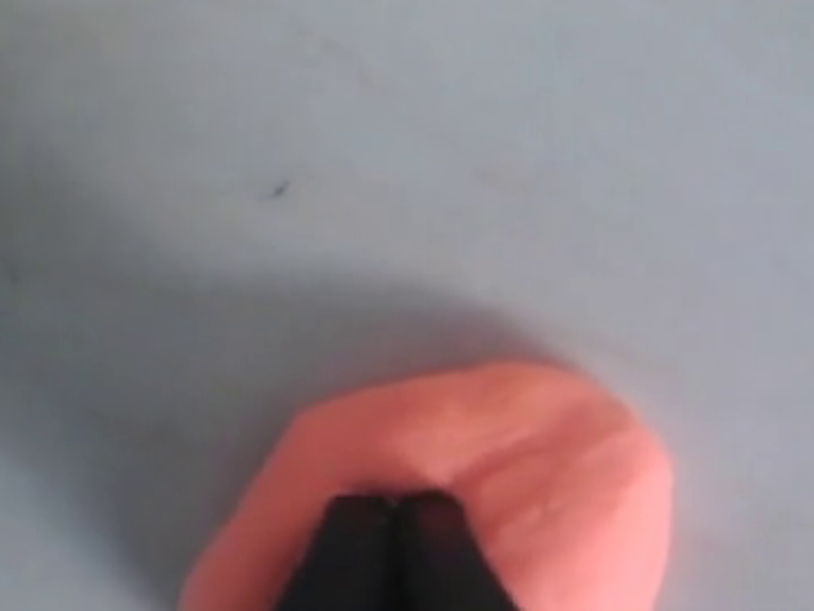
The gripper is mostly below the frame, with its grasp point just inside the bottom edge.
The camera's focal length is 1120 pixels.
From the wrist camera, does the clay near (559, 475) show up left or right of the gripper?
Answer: right
